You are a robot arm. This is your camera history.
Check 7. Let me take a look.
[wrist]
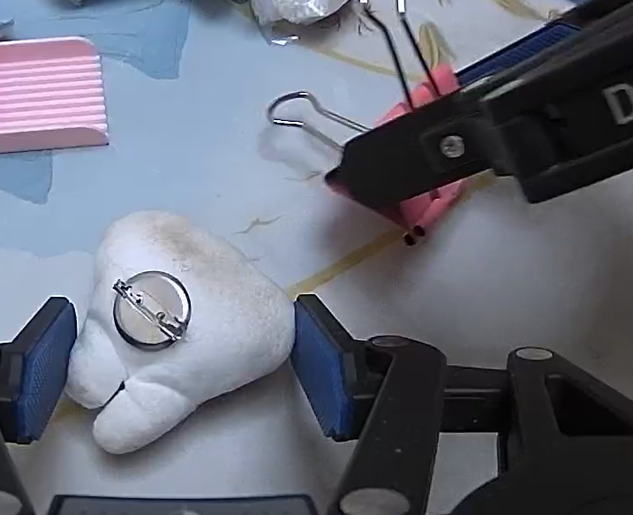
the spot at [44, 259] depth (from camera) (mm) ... 180
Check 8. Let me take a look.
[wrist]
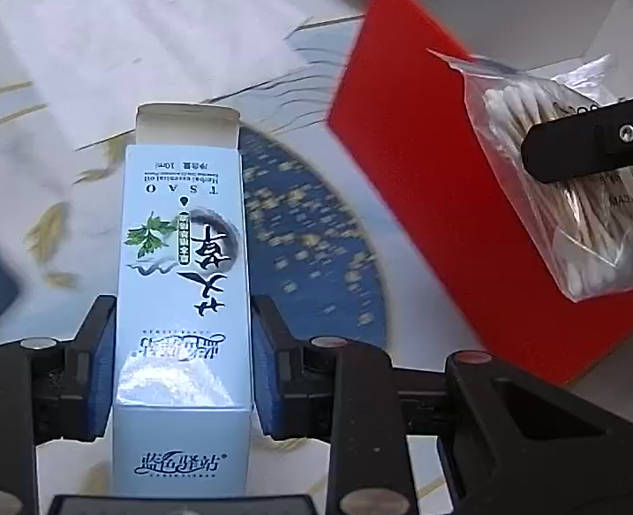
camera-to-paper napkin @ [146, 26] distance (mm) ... 392
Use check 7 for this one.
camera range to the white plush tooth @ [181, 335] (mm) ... 140
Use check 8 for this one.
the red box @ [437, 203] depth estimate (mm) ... 333
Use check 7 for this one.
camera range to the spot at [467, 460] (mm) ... 183
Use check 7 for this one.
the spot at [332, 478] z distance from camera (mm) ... 172
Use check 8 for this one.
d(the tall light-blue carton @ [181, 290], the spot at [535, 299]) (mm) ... 197
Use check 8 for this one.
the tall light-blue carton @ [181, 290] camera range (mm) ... 148
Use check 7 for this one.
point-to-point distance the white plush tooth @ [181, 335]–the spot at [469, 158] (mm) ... 70
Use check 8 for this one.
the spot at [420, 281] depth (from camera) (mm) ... 347
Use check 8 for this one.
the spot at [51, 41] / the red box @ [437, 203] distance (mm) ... 246
